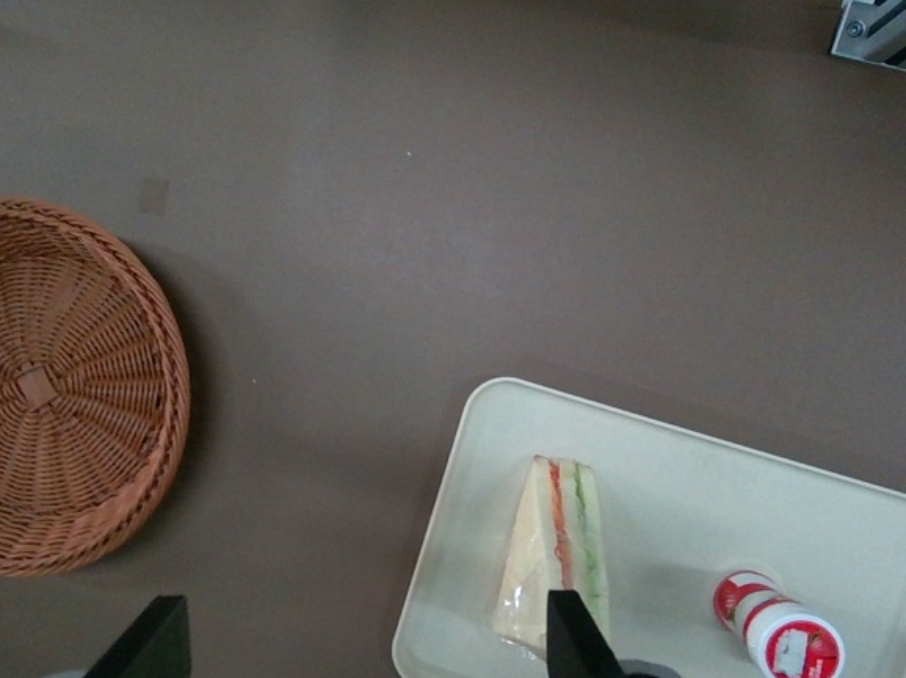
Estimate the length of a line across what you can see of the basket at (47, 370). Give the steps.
Physical size: about 28.3 cm
Edge pixels: (46, 204), (46, 572)
Apparent size = 572 - 204 = 368 px
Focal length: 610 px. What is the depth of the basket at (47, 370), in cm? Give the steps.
Distance from the camera = focal length * physical size / apparent size = 610 * 28.3 / 368 = 46.9 cm
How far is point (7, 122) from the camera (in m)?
0.519
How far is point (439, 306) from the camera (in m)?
0.488
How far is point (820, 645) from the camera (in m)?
0.384
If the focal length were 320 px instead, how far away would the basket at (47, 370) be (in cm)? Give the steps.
Distance from the camera = focal length * physical size / apparent size = 320 * 28.3 / 368 = 24.6 cm
